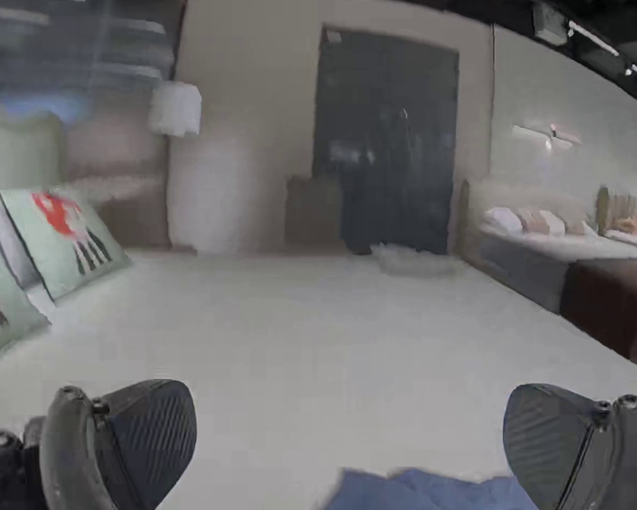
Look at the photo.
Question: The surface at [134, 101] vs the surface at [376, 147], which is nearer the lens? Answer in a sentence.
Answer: Comparing the surface at [134, 101] with the surface at [376, 147], the nearer to the camera is the surface at [134, 101].

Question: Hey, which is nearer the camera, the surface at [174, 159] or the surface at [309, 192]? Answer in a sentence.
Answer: When the surface at [174, 159] and the surface at [309, 192] are compared by distance to the camera, the closer is the surface at [309, 192].

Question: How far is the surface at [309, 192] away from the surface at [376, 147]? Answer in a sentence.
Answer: A straight line from the surface at [309, 192] to the surface at [376, 147] would be 1.17 meters long.

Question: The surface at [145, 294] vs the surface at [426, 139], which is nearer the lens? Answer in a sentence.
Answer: When the surface at [145, 294] and the surface at [426, 139] are compared by distance to the camera, the closer is the surface at [145, 294].

